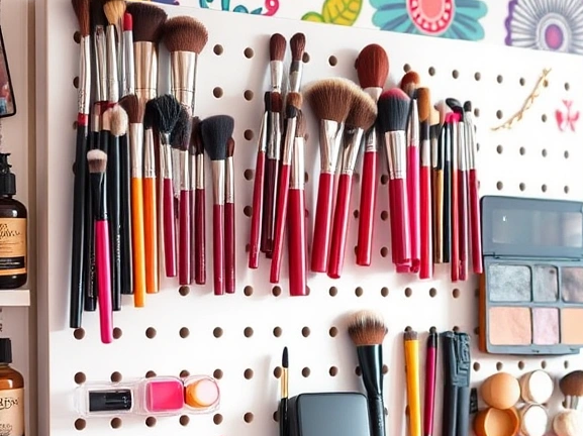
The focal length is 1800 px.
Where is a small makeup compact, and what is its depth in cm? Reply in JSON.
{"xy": [536, 276], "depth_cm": 146.0}
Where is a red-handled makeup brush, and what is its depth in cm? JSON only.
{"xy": [372, 86], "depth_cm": 136.9}
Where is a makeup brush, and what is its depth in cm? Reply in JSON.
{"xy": [79, 162], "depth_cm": 126.2}
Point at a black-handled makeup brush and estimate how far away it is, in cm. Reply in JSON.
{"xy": [371, 377], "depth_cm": 137.7}
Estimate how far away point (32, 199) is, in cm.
129.8
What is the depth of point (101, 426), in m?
1.295
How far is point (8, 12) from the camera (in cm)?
128.6
